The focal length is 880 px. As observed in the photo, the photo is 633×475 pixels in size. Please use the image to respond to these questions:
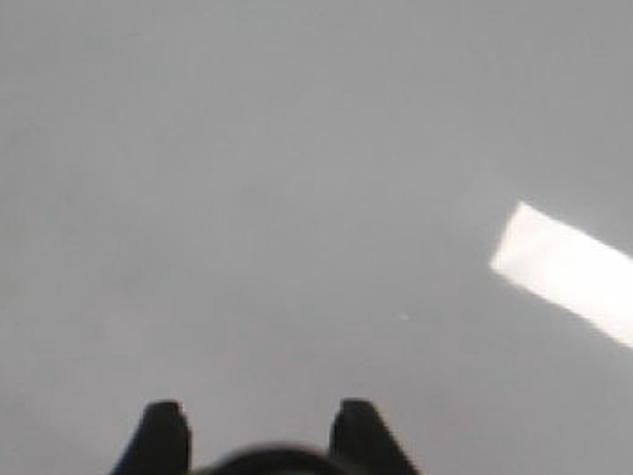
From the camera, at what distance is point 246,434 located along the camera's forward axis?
7.82 inches

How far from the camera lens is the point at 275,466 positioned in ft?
0.289

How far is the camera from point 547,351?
20.3 cm

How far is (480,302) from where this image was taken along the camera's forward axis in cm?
20.3

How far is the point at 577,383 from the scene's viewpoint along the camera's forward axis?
7.99 inches

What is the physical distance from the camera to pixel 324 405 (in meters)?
0.199
